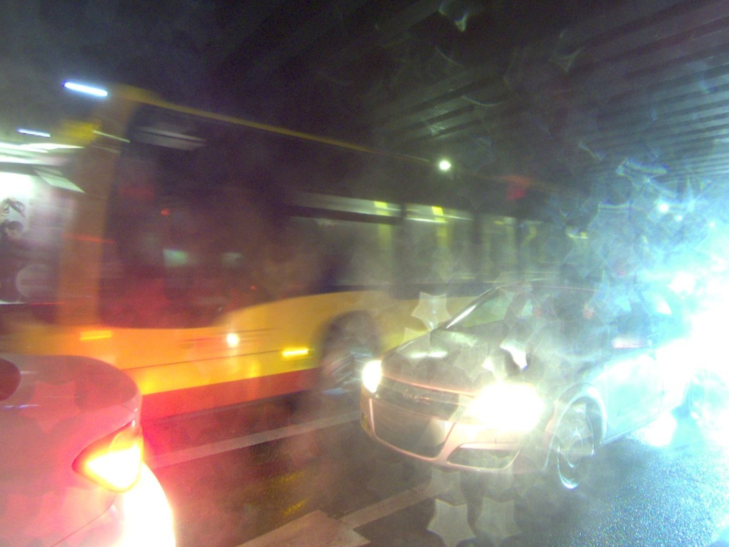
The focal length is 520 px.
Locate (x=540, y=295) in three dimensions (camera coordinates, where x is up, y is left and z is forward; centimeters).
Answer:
(-19, -157, 464)

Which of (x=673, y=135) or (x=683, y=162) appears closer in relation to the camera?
(x=673, y=135)

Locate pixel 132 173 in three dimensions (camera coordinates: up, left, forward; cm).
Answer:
(75, 181, 409)

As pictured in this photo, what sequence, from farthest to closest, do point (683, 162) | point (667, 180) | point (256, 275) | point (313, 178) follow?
point (667, 180) → point (683, 162) → point (313, 178) → point (256, 275)

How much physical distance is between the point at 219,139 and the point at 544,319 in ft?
11.9

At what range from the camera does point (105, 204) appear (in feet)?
13.1

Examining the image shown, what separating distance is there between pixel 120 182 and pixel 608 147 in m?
16.0

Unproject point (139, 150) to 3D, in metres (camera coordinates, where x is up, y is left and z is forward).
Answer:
(0.95, 1.81, 4.19)

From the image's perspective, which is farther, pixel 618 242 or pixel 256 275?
pixel 618 242

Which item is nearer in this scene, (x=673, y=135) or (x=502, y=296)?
(x=502, y=296)

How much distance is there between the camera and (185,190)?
4391 mm

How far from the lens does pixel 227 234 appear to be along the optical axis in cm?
466

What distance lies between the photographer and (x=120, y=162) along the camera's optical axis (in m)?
4.09

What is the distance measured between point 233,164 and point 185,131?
1.61ft

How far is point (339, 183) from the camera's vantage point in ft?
18.3

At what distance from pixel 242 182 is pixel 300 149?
2.69 ft

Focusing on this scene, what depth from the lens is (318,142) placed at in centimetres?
533

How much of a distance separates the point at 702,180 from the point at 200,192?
23938 millimetres

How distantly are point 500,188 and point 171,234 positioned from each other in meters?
5.16

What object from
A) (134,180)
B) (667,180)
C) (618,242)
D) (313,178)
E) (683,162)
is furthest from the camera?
(667,180)

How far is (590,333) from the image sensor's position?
13.3 feet

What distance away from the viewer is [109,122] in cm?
415

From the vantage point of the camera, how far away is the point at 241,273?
476 centimetres
